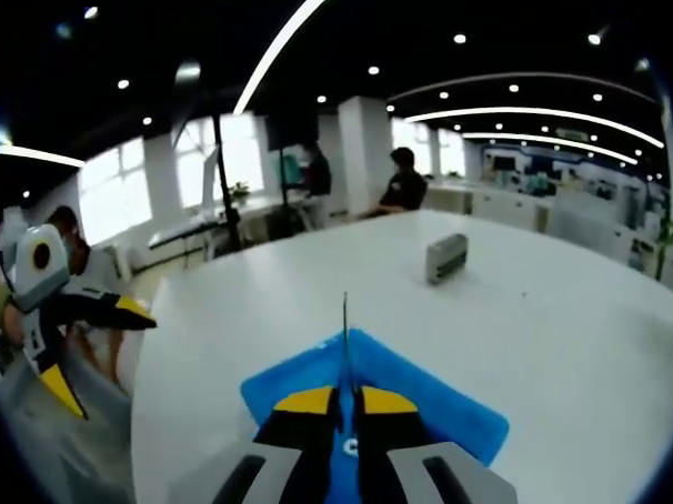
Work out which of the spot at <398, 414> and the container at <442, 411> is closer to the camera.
the spot at <398, 414>
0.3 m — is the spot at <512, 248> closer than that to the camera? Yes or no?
no
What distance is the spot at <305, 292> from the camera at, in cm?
41.4 cm
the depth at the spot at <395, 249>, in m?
0.586 m
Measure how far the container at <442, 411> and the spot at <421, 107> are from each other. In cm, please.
530.6 cm
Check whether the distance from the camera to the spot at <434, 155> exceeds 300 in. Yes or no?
no
